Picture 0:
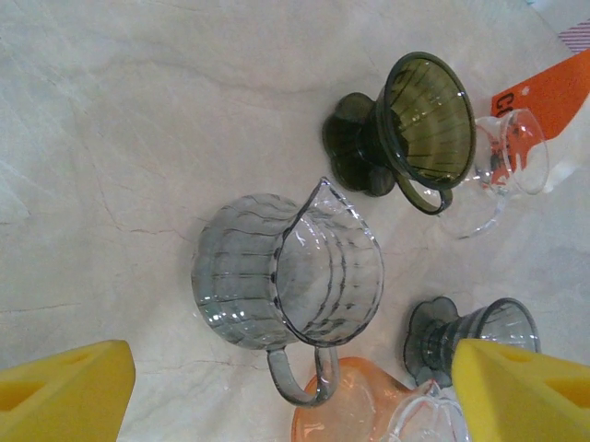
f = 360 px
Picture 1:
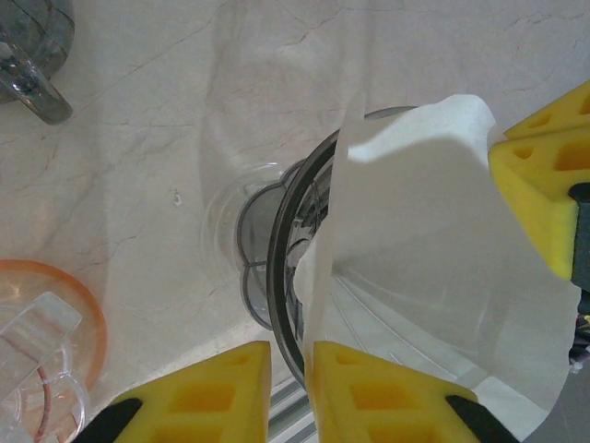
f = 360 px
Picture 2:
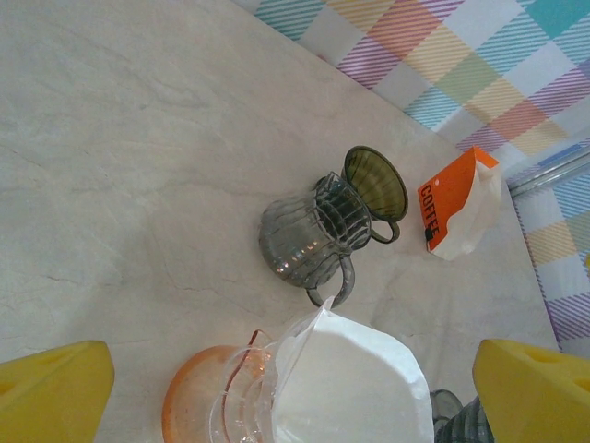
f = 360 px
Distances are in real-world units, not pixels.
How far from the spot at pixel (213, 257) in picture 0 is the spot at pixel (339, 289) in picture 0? roughly 8.8 cm
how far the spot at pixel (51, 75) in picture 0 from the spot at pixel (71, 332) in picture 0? roughly 15.5 cm
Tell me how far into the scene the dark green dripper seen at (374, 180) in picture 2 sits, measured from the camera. roughly 48.7 cm
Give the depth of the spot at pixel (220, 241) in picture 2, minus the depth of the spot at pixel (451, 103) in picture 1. 27.7 cm
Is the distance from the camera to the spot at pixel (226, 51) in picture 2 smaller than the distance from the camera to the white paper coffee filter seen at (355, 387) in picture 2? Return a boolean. false
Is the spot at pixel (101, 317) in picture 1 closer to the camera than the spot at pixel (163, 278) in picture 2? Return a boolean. true
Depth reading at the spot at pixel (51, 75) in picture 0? roughly 21.6 cm
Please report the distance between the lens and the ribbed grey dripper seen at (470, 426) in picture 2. roughly 25.9 cm
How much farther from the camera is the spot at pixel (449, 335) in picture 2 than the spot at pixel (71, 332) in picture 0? 32.5 cm
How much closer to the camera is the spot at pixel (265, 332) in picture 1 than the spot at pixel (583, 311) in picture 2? 47.0 cm
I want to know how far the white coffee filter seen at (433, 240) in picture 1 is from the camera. roughly 14.6 cm
